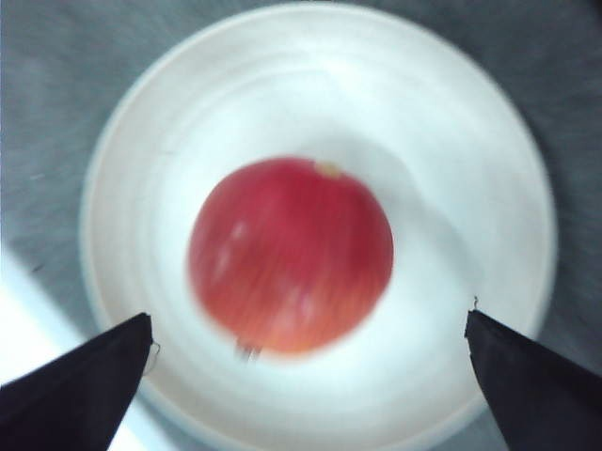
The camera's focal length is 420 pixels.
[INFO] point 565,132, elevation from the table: 0 centimetres.
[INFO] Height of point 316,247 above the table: 7 centimetres.
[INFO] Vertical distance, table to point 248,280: 7 centimetres.
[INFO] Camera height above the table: 20 centimetres.
